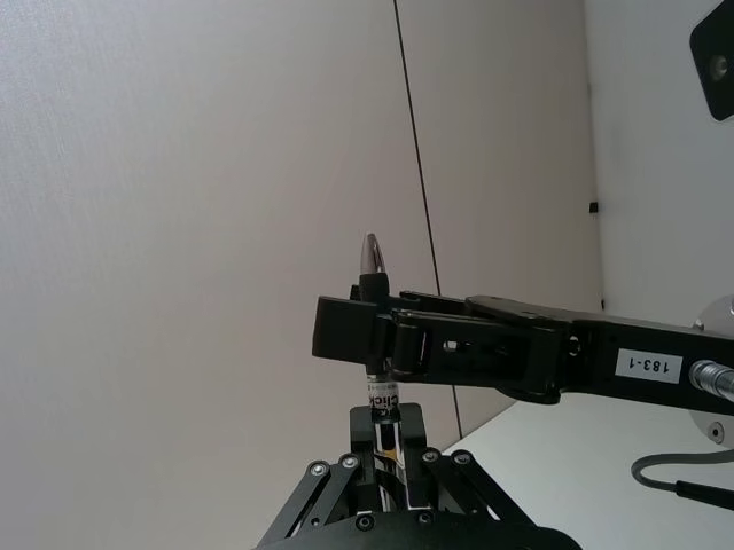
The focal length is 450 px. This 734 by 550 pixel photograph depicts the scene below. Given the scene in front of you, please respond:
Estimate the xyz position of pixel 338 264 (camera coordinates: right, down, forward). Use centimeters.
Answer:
(-3.2, -0.5, 48.3)

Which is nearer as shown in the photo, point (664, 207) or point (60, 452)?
point (60, 452)

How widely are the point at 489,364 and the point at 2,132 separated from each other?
366mm

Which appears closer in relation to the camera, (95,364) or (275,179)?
(95,364)

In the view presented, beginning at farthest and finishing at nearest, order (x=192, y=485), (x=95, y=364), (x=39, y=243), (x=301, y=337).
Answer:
(x=301, y=337)
(x=192, y=485)
(x=95, y=364)
(x=39, y=243)

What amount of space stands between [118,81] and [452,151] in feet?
1.251

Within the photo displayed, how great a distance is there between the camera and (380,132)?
0.513m

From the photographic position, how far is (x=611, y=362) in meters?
0.149

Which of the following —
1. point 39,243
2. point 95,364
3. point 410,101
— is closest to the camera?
point 39,243

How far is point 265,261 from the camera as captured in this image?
434 millimetres

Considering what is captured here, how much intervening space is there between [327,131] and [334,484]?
1.286 ft

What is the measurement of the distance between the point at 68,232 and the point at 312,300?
0.722 feet

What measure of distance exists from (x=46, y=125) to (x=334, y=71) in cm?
26.8

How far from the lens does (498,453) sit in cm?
56.7

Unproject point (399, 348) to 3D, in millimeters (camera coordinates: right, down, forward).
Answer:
(9, 23, 129)

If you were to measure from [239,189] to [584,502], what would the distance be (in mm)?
470

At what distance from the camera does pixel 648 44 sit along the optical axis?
0.677 meters

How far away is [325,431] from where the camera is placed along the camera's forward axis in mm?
478

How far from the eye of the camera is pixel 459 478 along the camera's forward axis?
14.4 centimetres

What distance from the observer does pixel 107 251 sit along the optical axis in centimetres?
35.4

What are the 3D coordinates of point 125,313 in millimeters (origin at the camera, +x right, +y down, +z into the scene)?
(-197, 36, 363)

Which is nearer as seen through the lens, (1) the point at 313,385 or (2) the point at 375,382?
(2) the point at 375,382

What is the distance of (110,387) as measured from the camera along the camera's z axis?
1.174 ft
